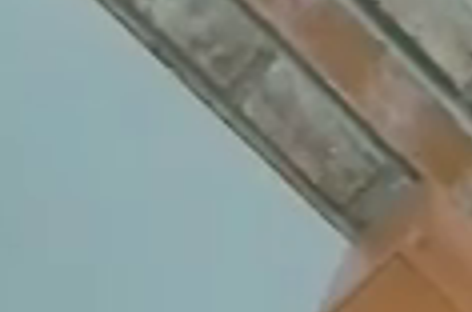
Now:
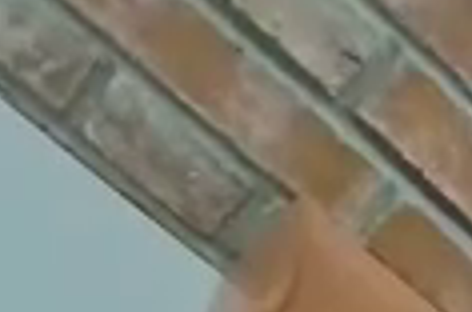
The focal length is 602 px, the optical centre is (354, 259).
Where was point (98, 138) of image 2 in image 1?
[254, 114]
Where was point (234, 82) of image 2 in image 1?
[376, 74]
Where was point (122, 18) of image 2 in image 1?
[286, 14]
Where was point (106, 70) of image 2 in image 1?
[267, 57]
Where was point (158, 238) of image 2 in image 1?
[299, 203]
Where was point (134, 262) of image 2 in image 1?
[282, 217]
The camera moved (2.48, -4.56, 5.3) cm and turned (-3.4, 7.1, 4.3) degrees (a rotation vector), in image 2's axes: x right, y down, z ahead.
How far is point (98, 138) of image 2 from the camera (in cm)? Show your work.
Same point in image 1: (254, 114)
Lens distortion: too large to triangulate
Depth ~ 34.6 cm
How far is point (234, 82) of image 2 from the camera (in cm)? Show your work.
Same point in image 1: (376, 74)
Lens distortion: too large to triangulate
Depth ~ 33.5 cm
